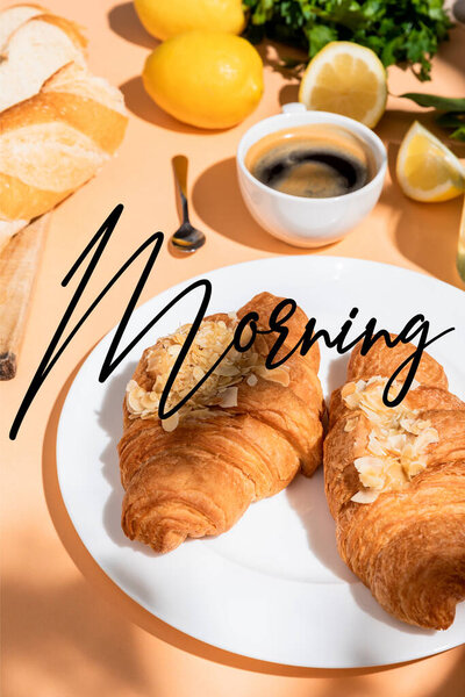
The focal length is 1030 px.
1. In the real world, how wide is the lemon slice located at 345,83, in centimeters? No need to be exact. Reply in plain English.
Just about 6 cm.
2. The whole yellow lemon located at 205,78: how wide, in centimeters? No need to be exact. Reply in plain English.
I'd estimate 6 cm.
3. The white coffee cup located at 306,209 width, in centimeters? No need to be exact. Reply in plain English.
It's about 8 cm across.
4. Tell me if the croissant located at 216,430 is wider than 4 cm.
yes
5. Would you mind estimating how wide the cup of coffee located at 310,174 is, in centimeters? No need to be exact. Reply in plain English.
9 cm wide.
